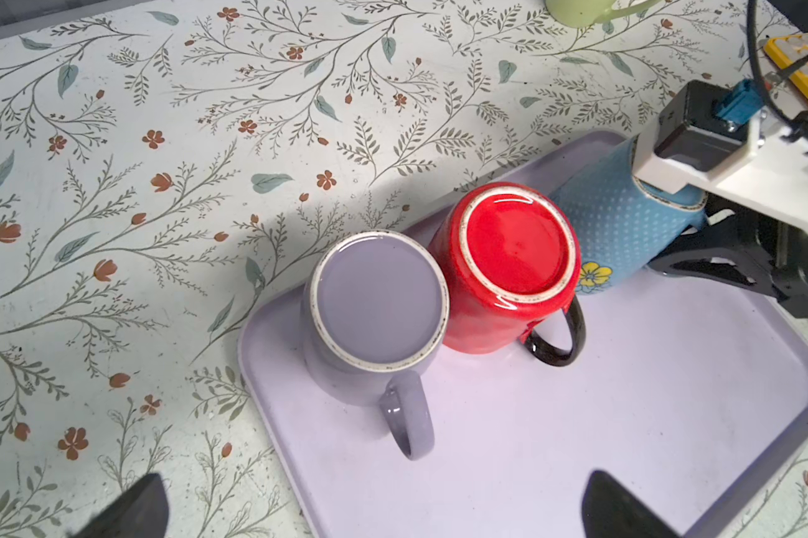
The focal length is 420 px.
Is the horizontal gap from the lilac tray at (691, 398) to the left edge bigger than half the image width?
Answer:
yes
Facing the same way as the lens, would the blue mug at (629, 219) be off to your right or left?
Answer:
right
